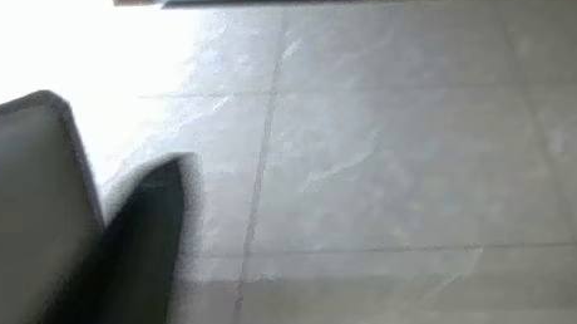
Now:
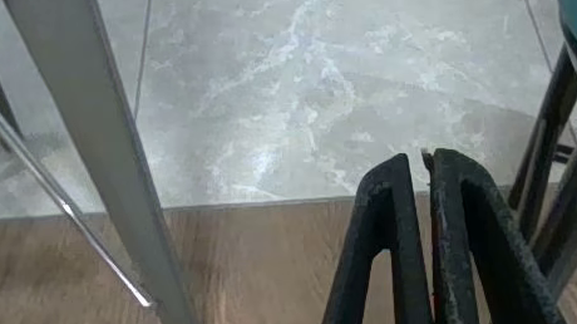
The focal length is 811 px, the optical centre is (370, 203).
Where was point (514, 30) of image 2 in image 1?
out of view
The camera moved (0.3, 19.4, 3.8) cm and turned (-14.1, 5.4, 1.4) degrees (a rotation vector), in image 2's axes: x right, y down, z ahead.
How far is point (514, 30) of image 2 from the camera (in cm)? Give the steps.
In image 1: out of view, so can't triangulate
Depth by eye: about 124.6 cm
